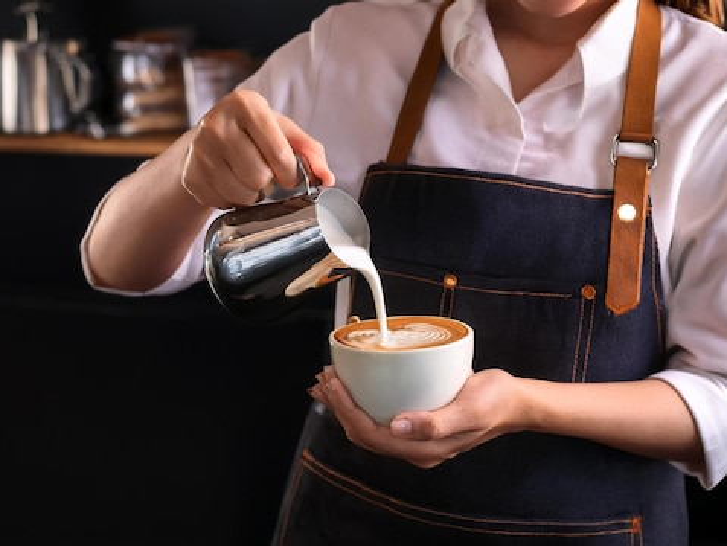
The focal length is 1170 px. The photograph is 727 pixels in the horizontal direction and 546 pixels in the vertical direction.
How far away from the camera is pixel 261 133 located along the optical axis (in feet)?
3.71

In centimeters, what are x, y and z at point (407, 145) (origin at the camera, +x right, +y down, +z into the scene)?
(5, -16, 144)

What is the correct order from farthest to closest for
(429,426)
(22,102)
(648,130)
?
(22,102)
(648,130)
(429,426)

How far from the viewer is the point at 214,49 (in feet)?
9.94

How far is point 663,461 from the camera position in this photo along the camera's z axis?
1.40 m

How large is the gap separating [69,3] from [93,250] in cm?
189

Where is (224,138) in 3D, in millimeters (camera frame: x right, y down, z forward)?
(-138, -134, 1163)

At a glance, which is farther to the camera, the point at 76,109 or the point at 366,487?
the point at 76,109

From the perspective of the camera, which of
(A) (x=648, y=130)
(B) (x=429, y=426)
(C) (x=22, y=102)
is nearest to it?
(B) (x=429, y=426)

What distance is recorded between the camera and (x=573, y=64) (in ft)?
4.50

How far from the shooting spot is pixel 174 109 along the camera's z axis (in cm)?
292

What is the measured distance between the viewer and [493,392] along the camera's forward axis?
1164 mm

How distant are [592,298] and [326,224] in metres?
0.36

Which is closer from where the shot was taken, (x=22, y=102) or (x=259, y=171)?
(x=259, y=171)

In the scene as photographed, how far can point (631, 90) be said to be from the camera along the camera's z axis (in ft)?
4.42

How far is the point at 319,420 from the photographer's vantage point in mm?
1485

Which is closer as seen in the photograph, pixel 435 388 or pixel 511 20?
pixel 435 388

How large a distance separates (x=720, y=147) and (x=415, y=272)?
373 mm

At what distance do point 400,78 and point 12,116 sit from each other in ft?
5.54

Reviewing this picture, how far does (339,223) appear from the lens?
3.92ft

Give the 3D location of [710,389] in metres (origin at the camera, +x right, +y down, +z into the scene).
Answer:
(0.39, 0.13, 1.31)

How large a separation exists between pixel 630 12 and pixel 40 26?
2.10 m

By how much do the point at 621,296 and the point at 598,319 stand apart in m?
0.04
